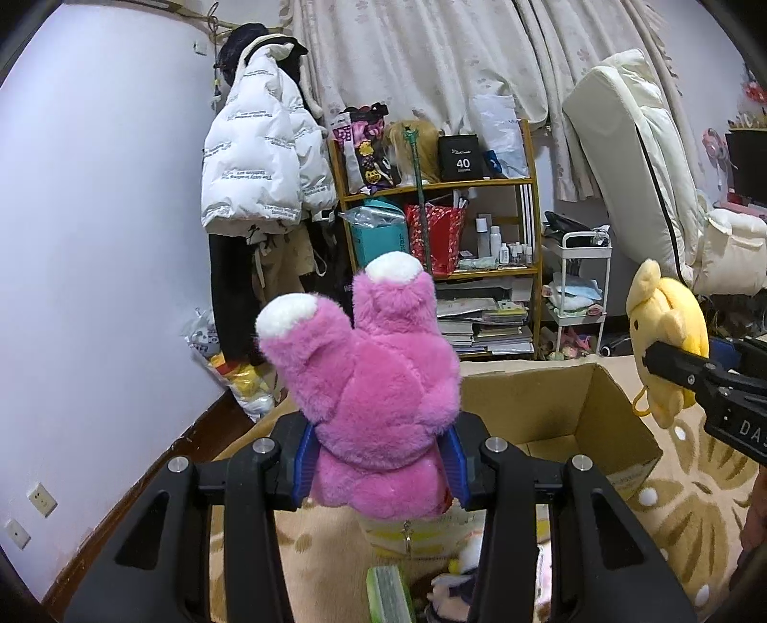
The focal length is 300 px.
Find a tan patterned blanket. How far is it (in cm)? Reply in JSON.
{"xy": [318, 535], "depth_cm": 23.9}
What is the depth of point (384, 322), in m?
0.094
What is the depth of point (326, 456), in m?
0.093
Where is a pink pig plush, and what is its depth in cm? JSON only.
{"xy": [377, 388], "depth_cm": 8.4}
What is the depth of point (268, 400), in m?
1.056
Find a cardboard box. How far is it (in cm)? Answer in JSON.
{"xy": [557, 414], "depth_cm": 27.9}
